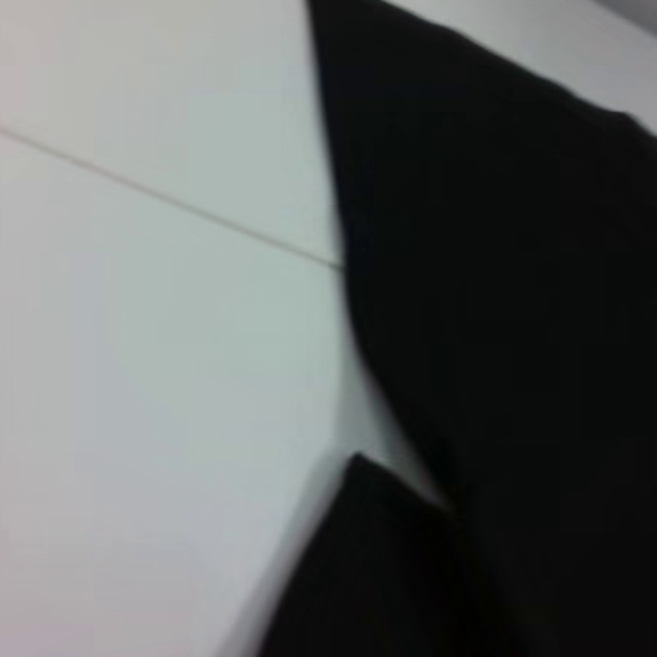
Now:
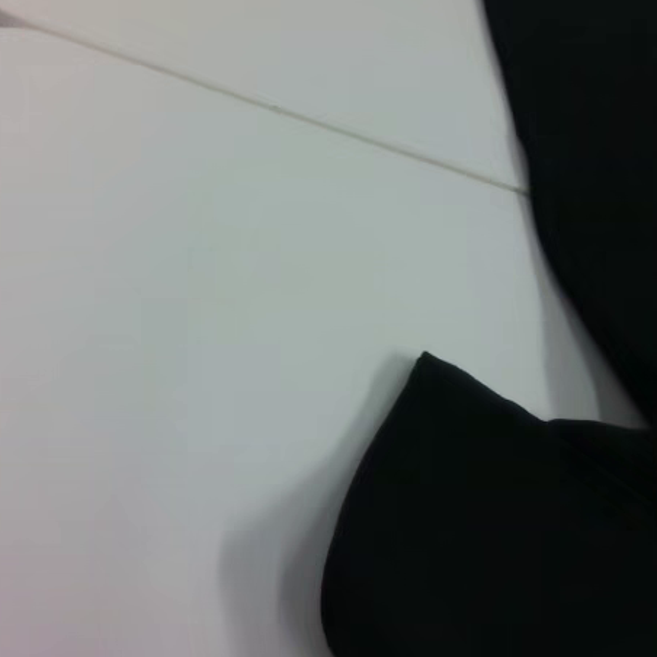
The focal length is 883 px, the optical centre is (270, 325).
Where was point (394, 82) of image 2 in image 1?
[220, 147]
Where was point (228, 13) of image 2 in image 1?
[52, 62]
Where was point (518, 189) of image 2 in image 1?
[332, 264]
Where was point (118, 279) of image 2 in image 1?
out of view
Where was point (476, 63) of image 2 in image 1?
[304, 134]
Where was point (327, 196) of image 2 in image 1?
[135, 260]
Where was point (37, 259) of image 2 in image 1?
out of view
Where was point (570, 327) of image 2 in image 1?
[367, 406]
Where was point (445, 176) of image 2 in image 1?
[261, 246]
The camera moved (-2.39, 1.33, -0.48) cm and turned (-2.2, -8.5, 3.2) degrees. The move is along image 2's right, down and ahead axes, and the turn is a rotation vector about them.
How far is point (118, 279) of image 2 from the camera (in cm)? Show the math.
Match in image 1: out of view, so can't triangulate
Depth by eye ≈ 27.3 cm
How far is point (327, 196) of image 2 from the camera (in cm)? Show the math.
Match in image 1: (135, 260)
Lens distortion: small
With the camera's turn undone = (135, 260) rotated by (2.2, 8.5, -3.2) degrees = (262, 231)
Shift in x = 262 − 327 = -65 px
Pixels from centre = 262 − 270 = -8 px
Depth = (focal length × move right − pixels from centre × move ahead) / shift = (883 × (-2.39) − (-8) × (-0.48)) / (-65) = (-2110.37 − 3.84) / (-65) = -2114.21 / (-65) = 32.5 cm
